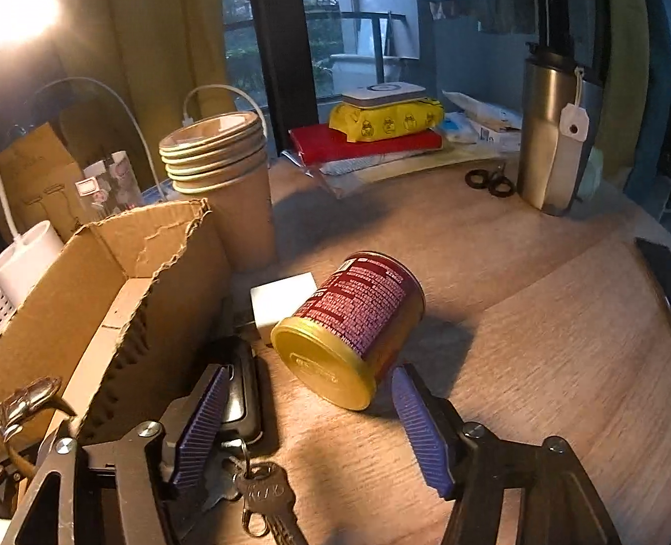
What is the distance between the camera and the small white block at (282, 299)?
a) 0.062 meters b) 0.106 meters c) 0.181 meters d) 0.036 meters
c

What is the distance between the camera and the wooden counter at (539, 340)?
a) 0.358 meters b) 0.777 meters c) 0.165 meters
c

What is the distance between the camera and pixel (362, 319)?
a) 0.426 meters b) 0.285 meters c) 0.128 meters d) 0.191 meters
c

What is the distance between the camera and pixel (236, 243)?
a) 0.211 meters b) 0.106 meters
a

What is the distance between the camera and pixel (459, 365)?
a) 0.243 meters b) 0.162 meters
b

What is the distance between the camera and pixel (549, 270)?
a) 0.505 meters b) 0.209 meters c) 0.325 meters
b

